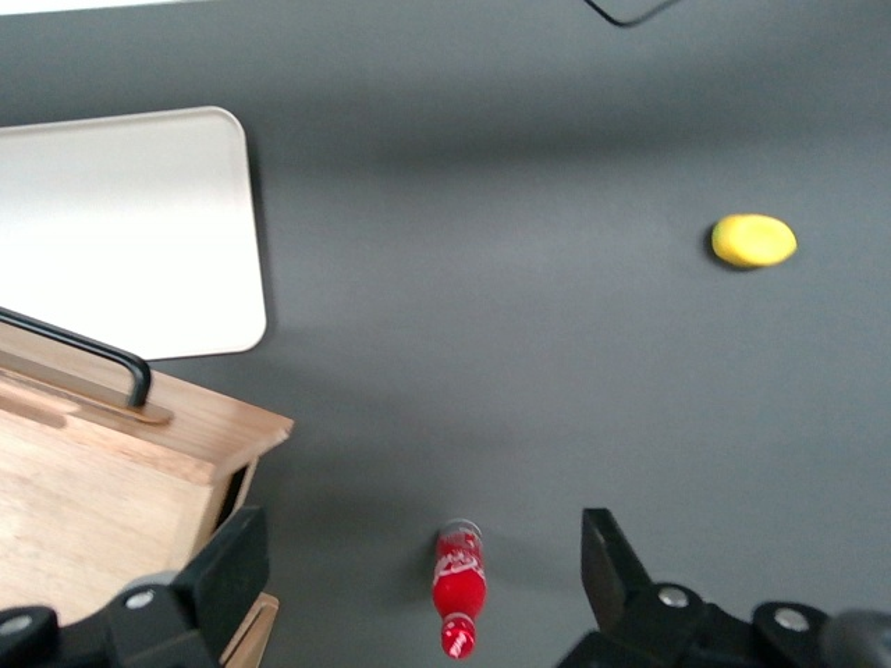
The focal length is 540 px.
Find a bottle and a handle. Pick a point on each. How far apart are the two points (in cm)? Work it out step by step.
Bottle: at (460, 578), depth ≈ 50.2 cm
Handle: at (137, 368), depth ≈ 34.9 cm
Gap in the image plane ≈ 29.8 cm
Depth gap = 50.2 - 34.9 = 15.3 cm
Total distance = sqrt(gap in the image plane^2 + depth gap^2) = sqrt(29.8^2 + 15.3^2) = 33.5 cm
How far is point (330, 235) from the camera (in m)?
0.599
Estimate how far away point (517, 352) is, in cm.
60.7
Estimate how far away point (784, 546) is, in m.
0.621
